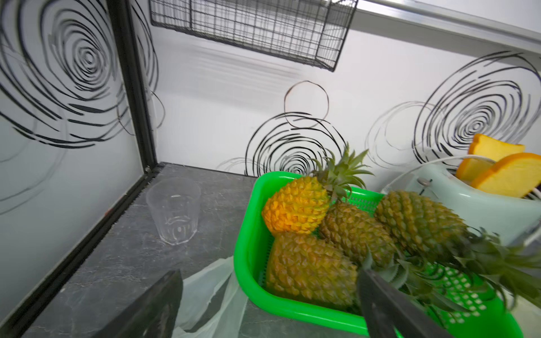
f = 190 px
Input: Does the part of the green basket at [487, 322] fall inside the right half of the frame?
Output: yes
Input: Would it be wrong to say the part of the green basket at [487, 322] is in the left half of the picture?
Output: yes
